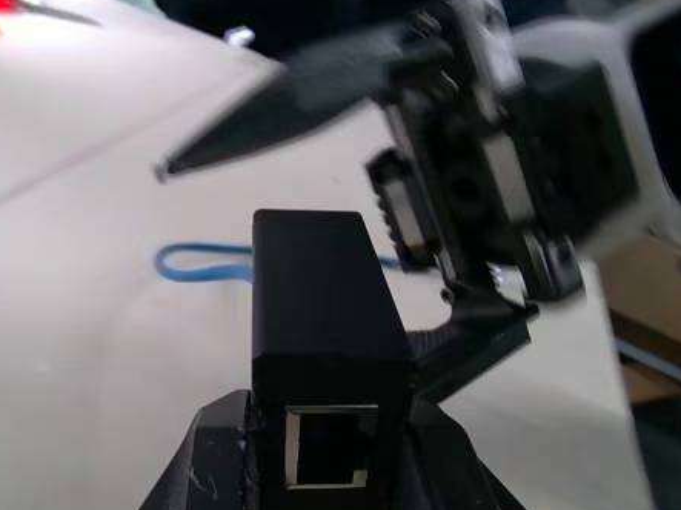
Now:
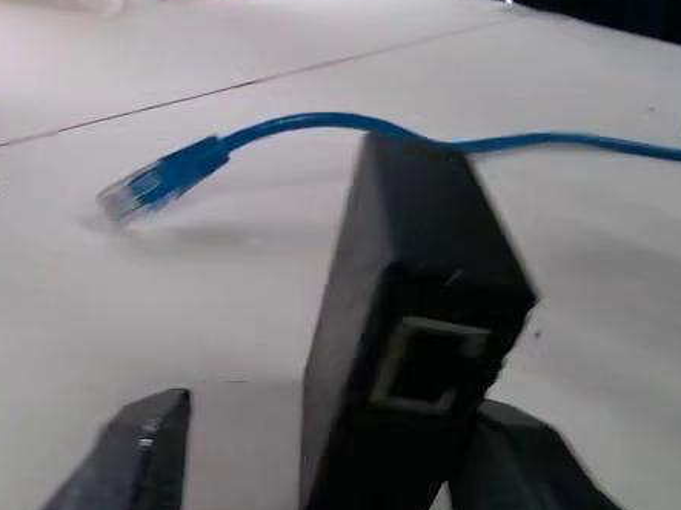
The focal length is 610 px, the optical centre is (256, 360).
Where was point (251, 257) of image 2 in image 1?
[45, 381]
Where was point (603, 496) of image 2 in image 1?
on the gripper
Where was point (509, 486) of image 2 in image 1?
on the gripper
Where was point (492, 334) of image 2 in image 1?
on the gripper
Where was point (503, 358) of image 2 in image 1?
on the gripper
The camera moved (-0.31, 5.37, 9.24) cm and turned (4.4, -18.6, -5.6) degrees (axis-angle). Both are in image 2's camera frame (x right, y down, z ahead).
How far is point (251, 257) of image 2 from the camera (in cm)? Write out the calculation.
In image 1: (45, 381)
Lens distortion: small
Corrected for the turn = (45, 381) rotated by (-4.4, 18.6, 5.6) degrees = (247, 416)
Shift in y = 416 - 257 = 159 px
Pixels from centre = 416 - 360 = 56 px
Depth = (focal length · move down - pixels from centre · move ahead) / shift = (610 · 5.37 - 56 · 9.24) / 159 = (3275.7 - 517.44) / 159 = 2758.26 / 159 = 17.3 cm
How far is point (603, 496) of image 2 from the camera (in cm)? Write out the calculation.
In image 1: it moves with the camera, so can't triangulate
Depth by eye ≈ 6.9 cm
